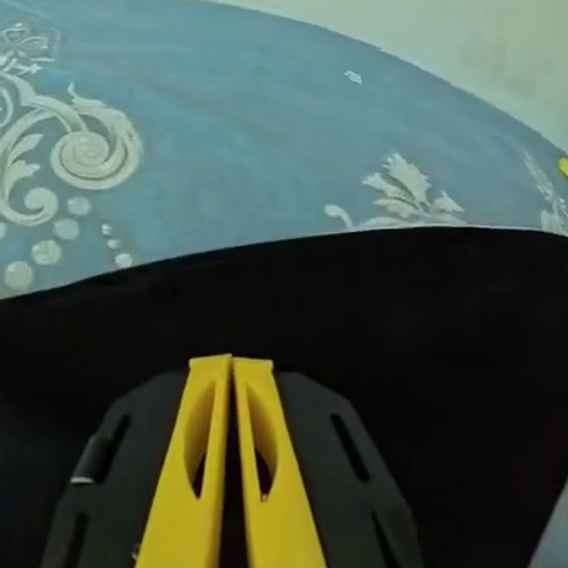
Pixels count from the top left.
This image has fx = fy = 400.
From the camera, how far is the spot at (x=293, y=203)? Answer in a sentence.
Answer:
The camera is 430 mm from the spot at (x=293, y=203).
In this picture, how far from the camera is the spot at (x=123, y=265)? Tell me briefly.
Answer:
Close to 313 mm.
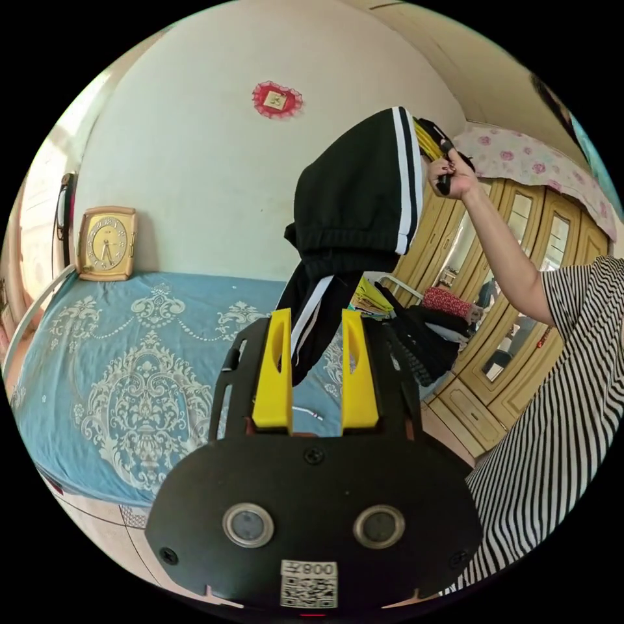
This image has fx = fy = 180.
From the camera, how far is the spot at (x=190, y=176)? Answer in a sentence.
Answer:
The camera is 829 mm from the spot at (x=190, y=176).
In this picture, how far from the camera is the spot at (x=181, y=215)? Tell me briefly.
Answer:
Close to 961 mm.
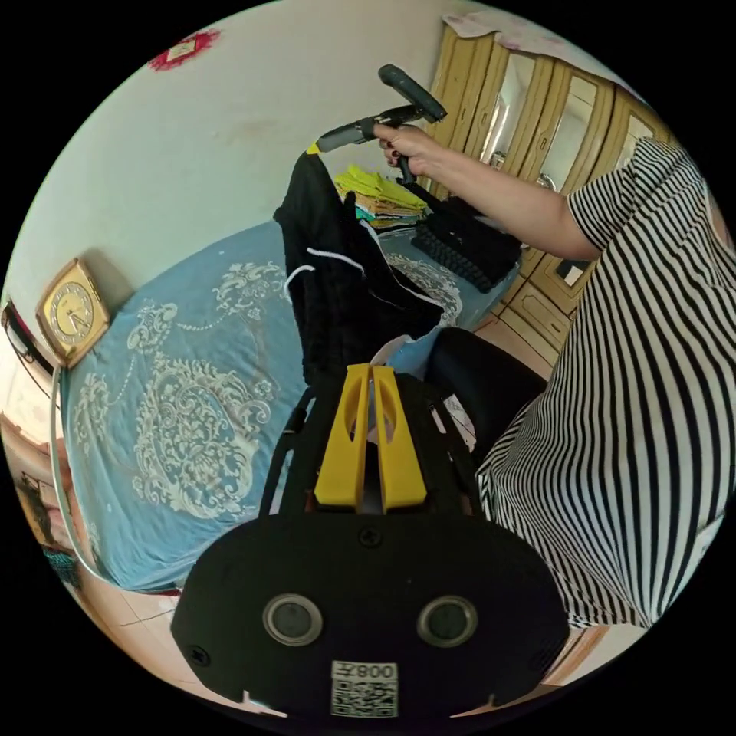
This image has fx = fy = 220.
From the camera, how far is the spot at (x=491, y=269)? Answer in a sentence.
Answer:
The camera is 965 mm from the spot at (x=491, y=269).
In this picture, how far from the camera is the spot at (x=425, y=193)? Tell me briefly.
Answer:
Close to 1301 mm.
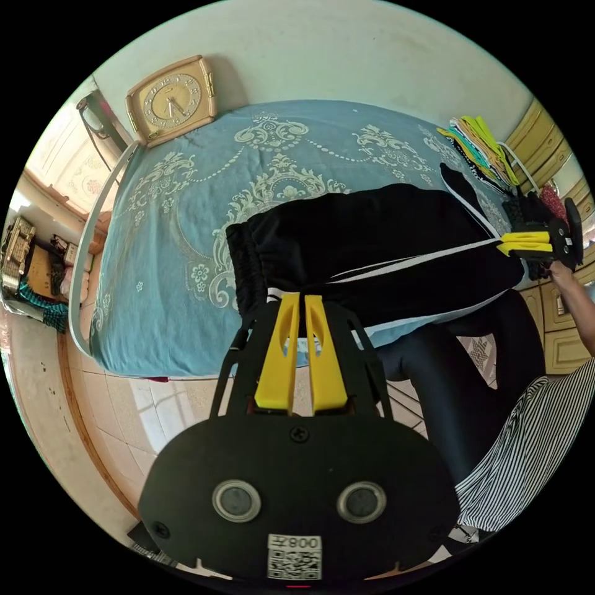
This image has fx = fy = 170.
From the camera, how far is the spot at (x=262, y=277)? Answer in a sentence.
Answer:
The camera is 404 mm from the spot at (x=262, y=277).
In this picture, how far from the camera is the spot at (x=281, y=268)? Tell me briefly.
Answer:
Close to 409 mm.
